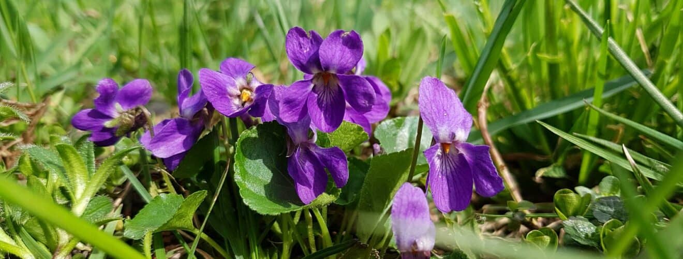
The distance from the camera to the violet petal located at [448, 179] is 0.108 m.
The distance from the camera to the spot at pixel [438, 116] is 0.108 m.
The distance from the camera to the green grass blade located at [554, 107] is 0.141 m.
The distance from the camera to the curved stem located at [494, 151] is 0.143 m.
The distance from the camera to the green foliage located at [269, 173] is 0.114 m.
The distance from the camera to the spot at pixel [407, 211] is 0.101 m.
